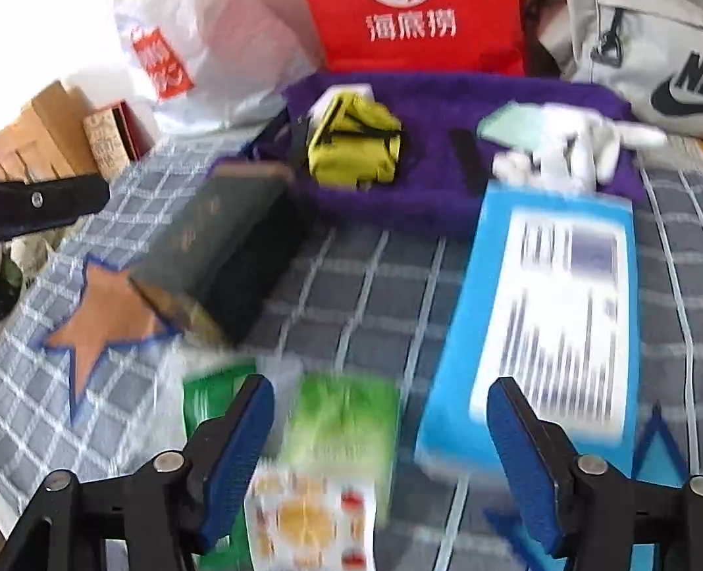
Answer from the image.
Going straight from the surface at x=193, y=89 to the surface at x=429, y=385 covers 41.1 cm.
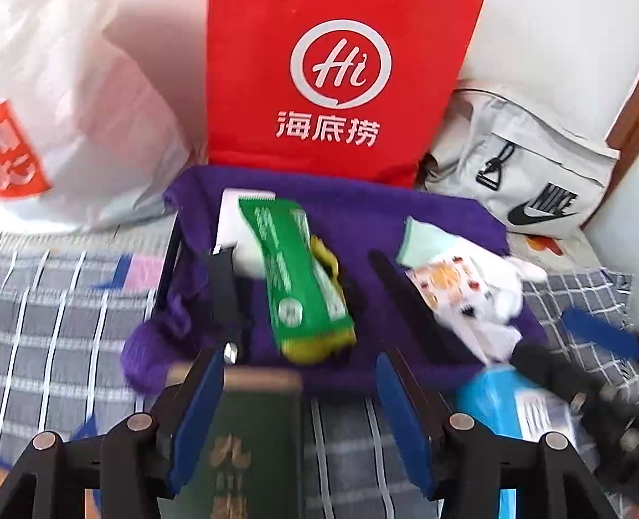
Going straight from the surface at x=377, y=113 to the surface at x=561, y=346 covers 32.9 cm.
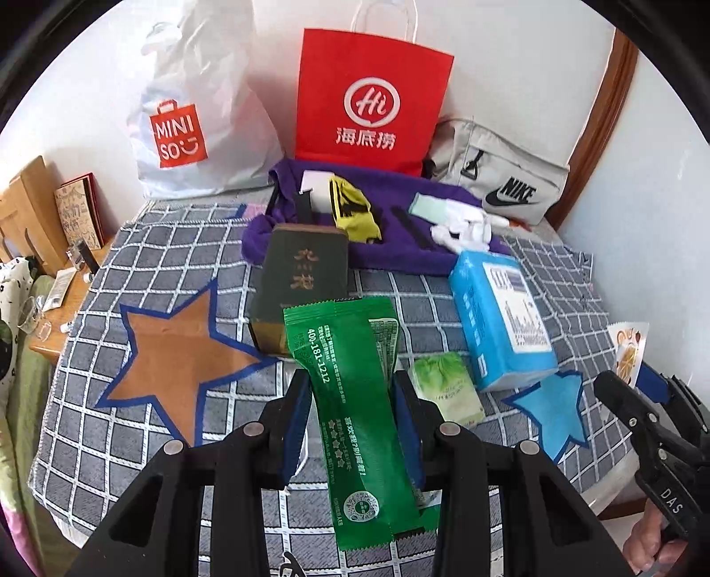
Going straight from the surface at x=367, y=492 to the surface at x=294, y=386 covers 5.8 cm.
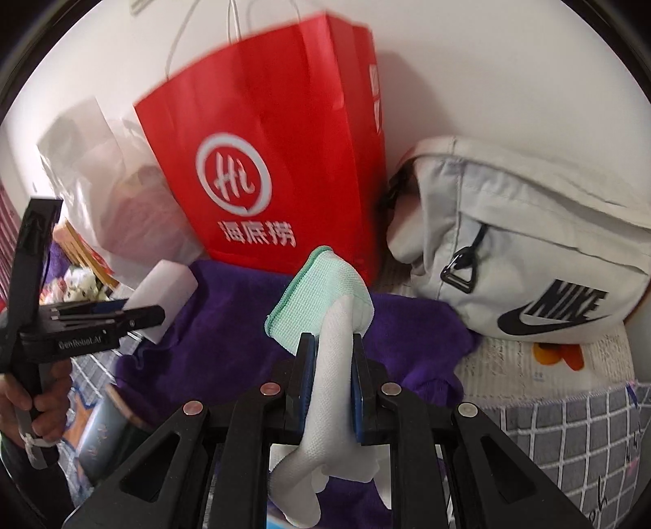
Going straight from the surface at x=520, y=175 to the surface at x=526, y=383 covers 19.4 cm.
